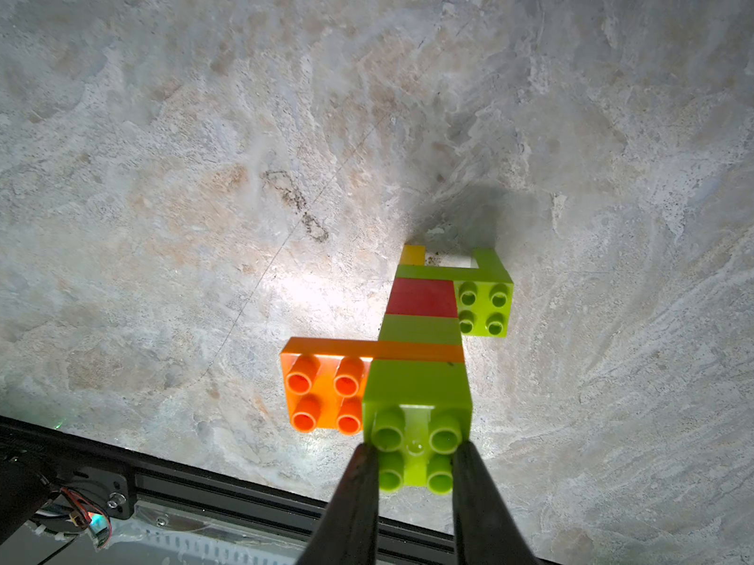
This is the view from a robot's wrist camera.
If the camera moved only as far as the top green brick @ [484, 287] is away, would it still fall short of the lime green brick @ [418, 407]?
no
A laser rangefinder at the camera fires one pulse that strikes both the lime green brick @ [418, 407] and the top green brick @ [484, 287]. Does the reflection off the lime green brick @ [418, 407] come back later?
no
